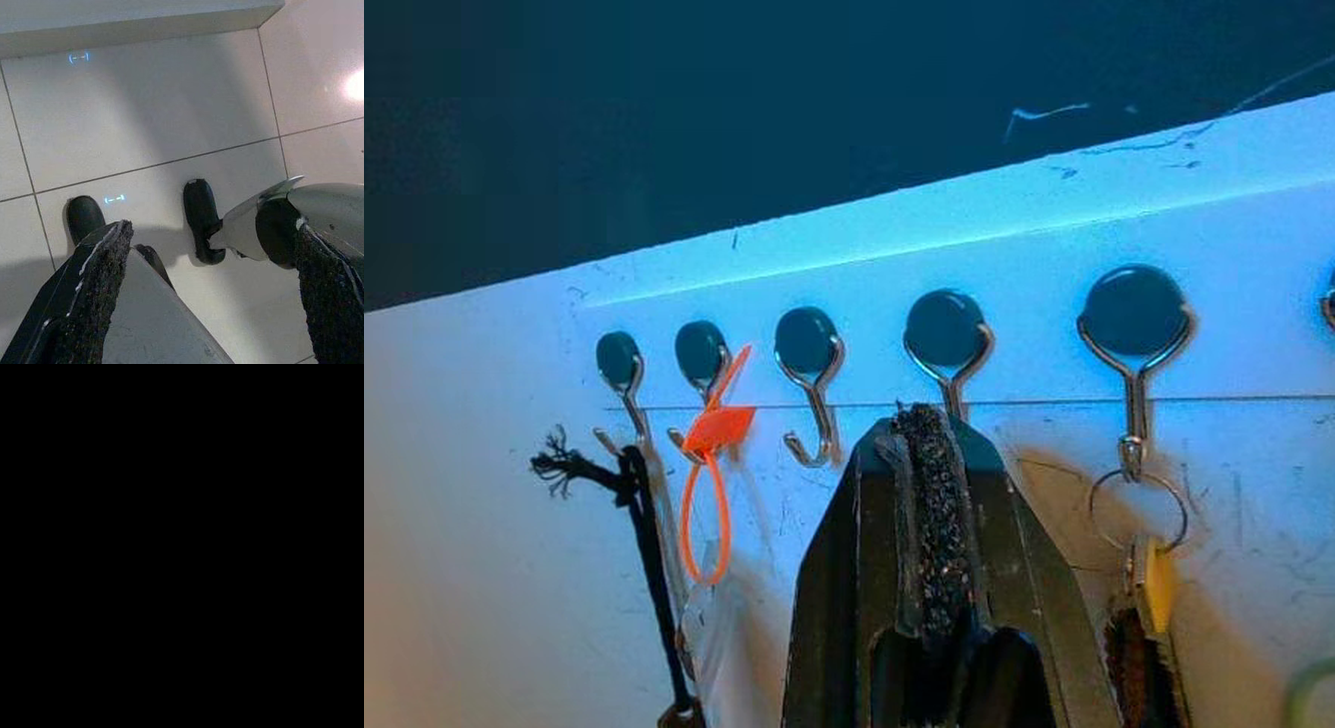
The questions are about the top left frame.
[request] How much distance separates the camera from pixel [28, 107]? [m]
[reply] 0.57
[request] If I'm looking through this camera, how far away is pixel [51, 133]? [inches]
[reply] 23
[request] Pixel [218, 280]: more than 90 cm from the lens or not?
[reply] no
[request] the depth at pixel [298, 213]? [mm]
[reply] 339
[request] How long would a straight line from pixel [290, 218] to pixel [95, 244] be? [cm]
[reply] 30
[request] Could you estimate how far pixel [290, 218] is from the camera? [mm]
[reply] 347
